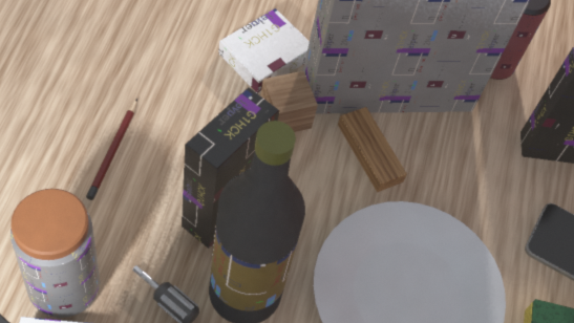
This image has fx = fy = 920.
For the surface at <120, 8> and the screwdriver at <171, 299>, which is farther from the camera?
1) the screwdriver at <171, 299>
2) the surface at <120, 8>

2)

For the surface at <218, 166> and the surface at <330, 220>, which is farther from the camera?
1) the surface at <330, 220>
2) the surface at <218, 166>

1)

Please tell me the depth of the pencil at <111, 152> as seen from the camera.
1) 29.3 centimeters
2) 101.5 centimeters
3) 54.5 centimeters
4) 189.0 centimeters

2)

